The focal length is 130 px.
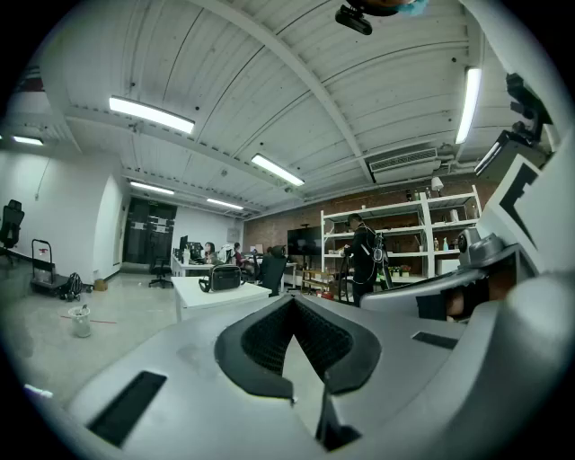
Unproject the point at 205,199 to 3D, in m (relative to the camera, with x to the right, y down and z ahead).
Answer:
(-3.006, -1.081, 4.226)

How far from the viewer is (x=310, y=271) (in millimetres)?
2867

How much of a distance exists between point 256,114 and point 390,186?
9.747 ft

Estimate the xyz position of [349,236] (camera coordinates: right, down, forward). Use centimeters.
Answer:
(127.7, 14.9, 284.7)

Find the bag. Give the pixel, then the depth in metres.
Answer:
[222,277], 0.879 metres

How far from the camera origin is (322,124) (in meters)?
1.67

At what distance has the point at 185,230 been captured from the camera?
4122 millimetres

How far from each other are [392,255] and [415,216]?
1064mm

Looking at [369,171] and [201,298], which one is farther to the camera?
[369,171]

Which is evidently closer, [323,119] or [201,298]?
[201,298]

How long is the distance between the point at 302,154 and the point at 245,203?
305.7cm

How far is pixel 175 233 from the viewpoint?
151.76 inches

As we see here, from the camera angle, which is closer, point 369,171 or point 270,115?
point 270,115

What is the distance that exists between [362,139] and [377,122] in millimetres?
403

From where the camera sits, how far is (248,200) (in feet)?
15.39

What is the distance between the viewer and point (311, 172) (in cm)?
294.9

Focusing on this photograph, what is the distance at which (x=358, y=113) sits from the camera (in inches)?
55.20

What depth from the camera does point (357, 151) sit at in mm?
1919
